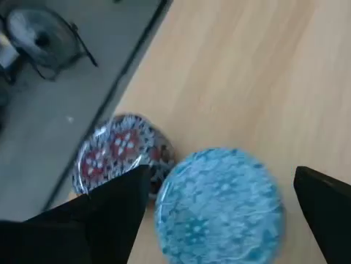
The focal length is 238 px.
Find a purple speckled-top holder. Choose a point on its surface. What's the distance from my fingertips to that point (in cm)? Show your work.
Where the fingertips would meet: at (221, 175), depth ~ 11.0 cm
Purple speckled-top holder: at (120, 149), depth ~ 14.9 cm
Forward = object depth - fingertip depth = 14.9 - 11.0 = 3.9 cm
Right of the fingertips ~ -6.0 cm
Down from the fingertips ~ -0.9 cm
Straight-line distance = sqrt(forward**2 + right**2 + down**2) = sqrt(3.9**2 + (-6.0)**2 + (-0.9)**2) = 7.2 cm
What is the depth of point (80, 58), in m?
2.130
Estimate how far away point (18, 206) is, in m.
1.615
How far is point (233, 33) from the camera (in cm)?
21.0
